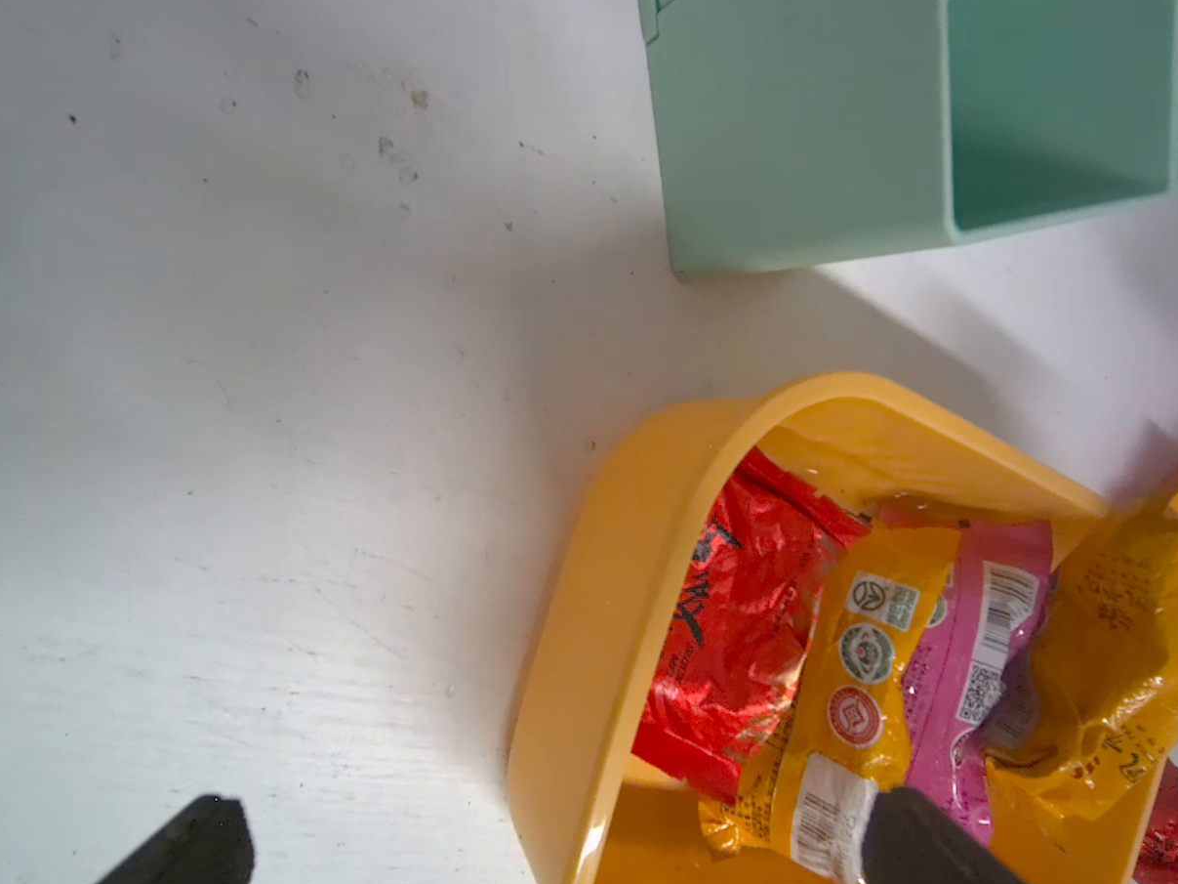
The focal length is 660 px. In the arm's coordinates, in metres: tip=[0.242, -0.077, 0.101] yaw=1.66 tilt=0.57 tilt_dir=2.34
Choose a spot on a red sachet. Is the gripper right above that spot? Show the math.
Red sachet: pixel (778, 533)
Where the gripper would land: (413, 611)
Offset right in the image ≈ 0.091 m
Offset up in the image ≈ 0.018 m
Image right, in the arm's axes = (cos(yaw), sin(yaw)) = (cos(1.66), sin(1.66)) = (-0.089, 0.996)
Image up, in the arm's axes = (-sin(yaw), cos(yaw)) = (-0.996, -0.089)
Move = offset right × image right + offset up × image up = 0.091 × (-0.089, 0.996) + 0.018 × (-0.996, -0.089) = (-0.026, 0.089) m
Goal = tip + move = (0.242, -0.077) + (-0.026, 0.089) = (0.216, 0.012) m
Distance to move = √((-0.026)² + 0.089²) = 0.093 m
Lined up (within 0.02 m)? 0.093 ≥ 0.02, so no
